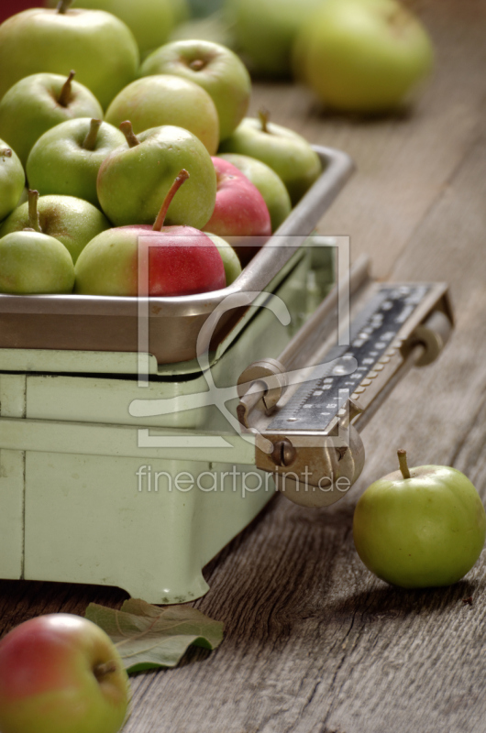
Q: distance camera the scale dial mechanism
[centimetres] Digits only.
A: 66.7
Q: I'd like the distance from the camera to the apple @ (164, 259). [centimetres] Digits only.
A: 61.7
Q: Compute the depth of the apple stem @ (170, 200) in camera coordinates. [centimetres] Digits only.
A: 62.9
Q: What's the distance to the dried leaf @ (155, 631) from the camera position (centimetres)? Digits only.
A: 61.9
